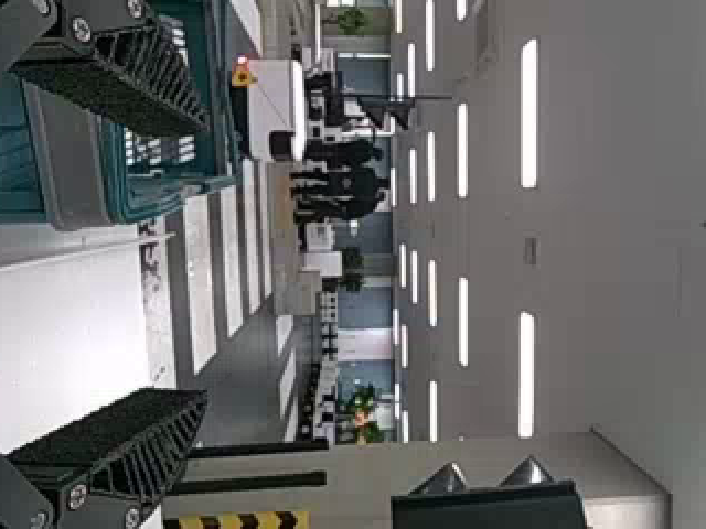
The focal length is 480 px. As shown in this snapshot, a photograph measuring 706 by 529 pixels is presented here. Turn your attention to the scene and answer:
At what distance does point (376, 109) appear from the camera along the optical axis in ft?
21.239

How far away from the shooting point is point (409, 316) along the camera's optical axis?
10.353 m

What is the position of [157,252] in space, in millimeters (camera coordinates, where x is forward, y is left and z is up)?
(2679, 1062, 67)

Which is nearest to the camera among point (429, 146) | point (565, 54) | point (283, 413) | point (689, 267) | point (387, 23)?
point (689, 267)

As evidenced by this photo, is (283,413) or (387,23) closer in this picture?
(283,413)

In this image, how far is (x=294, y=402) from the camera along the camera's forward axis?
8.471 m

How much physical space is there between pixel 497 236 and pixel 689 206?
2970 mm

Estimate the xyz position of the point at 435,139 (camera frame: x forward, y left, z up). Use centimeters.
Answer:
(799.8, -140.4, 210.8)

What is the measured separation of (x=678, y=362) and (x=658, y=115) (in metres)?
1.302

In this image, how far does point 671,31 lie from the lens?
2.306m

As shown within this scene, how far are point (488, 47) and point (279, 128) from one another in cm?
299.6

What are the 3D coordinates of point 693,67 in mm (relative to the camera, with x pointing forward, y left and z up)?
(2159, -1623, 943)

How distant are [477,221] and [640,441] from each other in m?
3.685

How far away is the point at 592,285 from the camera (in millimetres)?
3171

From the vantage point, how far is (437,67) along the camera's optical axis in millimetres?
7833

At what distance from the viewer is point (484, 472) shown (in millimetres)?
2733

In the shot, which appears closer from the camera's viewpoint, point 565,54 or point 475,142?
point 565,54

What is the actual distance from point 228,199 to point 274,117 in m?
0.970

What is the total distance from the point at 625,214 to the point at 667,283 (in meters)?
0.538

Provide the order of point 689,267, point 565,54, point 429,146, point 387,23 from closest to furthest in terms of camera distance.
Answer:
point 689,267
point 565,54
point 429,146
point 387,23

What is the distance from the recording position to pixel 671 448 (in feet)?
7.800

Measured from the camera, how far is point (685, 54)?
2214mm
